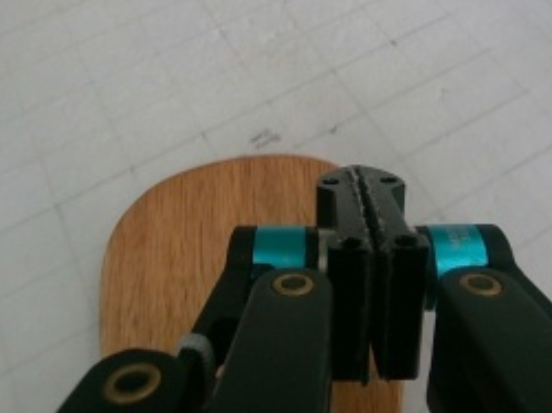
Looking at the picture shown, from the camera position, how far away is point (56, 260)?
13.9 cm

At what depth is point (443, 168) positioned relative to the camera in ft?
0.453

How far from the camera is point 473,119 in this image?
14.4 cm

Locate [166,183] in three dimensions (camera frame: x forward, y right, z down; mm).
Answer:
(135, -30, -7)

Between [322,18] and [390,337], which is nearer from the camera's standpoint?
[390,337]

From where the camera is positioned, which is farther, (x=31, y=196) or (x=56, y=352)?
(x=31, y=196)

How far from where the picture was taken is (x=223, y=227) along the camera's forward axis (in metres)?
0.127

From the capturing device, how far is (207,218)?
0.423 ft

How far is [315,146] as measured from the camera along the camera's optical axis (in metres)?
0.146

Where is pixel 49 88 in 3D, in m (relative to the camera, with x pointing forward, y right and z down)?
(0.166, -0.077, -0.040)

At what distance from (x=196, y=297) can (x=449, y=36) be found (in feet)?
0.390

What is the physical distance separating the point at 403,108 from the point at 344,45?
32mm

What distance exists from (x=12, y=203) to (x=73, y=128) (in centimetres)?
3.0

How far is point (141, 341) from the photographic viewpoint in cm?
11.0

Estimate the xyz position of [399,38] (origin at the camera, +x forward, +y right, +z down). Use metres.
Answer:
(0.159, 0.042, -0.058)

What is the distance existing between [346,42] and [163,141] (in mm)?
70

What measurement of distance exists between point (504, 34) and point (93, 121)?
140 millimetres

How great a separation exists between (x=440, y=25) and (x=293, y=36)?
0.051 m

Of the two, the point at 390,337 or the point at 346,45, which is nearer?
the point at 390,337

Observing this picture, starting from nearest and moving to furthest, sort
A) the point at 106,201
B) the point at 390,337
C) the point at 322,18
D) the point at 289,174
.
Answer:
1. the point at 390,337
2. the point at 289,174
3. the point at 106,201
4. the point at 322,18

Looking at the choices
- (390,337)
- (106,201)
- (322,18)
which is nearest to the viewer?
(390,337)

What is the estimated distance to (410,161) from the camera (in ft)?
0.460

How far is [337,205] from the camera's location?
8.5cm
